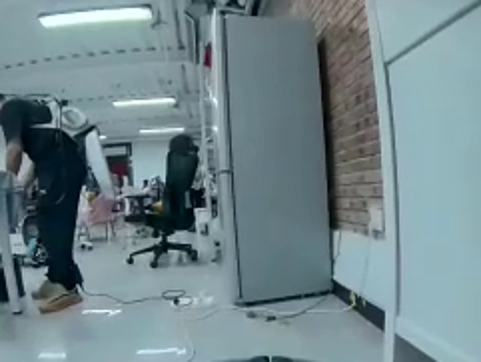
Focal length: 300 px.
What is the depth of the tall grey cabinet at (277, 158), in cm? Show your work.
Physical span ≈ 57.1 cm
Edge pixels: (214, 162), (325, 155)
Span in the image = √((325 − 214)² + (162 − 155)²) = 111 px
Depth = focal length × physical span / span in the image = 300 × 57.1 / 111 = 154.3 cm
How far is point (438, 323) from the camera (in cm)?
15.6
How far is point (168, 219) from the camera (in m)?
2.585
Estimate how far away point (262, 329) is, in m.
1.235
